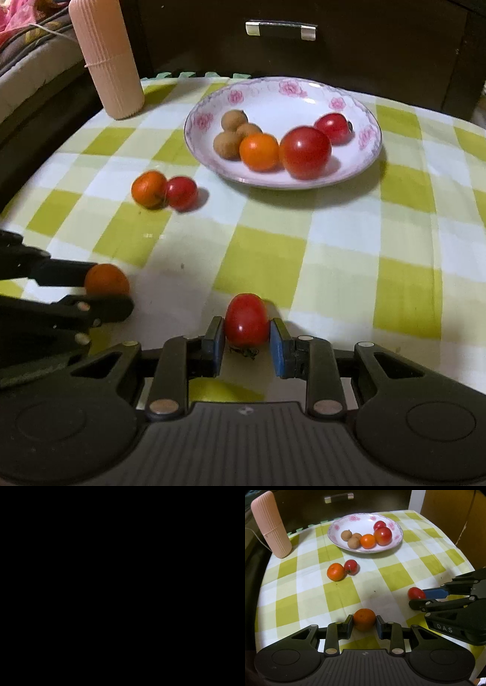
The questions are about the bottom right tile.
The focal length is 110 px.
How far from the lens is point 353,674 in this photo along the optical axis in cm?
4.3

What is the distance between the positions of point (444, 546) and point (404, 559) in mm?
172

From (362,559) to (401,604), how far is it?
4.84 inches

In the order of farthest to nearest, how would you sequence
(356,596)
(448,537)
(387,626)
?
(448,537) > (356,596) > (387,626)

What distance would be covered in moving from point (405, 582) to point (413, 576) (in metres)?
0.026

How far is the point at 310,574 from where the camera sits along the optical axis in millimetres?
210

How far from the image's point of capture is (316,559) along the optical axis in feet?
0.755

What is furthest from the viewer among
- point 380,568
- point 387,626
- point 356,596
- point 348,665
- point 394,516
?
point 394,516

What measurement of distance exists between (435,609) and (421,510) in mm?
1023

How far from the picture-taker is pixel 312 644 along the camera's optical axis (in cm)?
6.9

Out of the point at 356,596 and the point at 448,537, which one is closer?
the point at 356,596

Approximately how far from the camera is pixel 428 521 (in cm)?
32.6

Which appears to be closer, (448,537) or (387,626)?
(387,626)

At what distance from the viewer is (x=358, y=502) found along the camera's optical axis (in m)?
0.292

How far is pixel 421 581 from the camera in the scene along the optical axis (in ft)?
0.686

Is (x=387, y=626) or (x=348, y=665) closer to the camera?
(x=348, y=665)

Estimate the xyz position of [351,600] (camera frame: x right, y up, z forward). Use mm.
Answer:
(-23, -14, 187)

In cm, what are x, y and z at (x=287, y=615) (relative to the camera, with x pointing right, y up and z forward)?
(-14.1, -4.2, 16.6)

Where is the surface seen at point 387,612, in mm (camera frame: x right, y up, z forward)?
(37, -33, 178)

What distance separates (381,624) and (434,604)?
63mm

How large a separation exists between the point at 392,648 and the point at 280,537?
29.9cm

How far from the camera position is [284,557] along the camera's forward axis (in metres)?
0.236

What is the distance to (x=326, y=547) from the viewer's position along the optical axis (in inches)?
9.82
